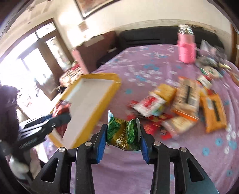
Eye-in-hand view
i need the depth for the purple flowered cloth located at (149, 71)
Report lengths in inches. 13.7
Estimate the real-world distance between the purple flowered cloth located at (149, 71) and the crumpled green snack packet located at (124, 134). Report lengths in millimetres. 314
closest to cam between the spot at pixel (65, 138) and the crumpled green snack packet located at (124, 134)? crumpled green snack packet located at (124, 134)
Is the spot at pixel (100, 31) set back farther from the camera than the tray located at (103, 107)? yes
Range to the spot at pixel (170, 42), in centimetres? 100.2
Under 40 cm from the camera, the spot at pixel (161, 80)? yes
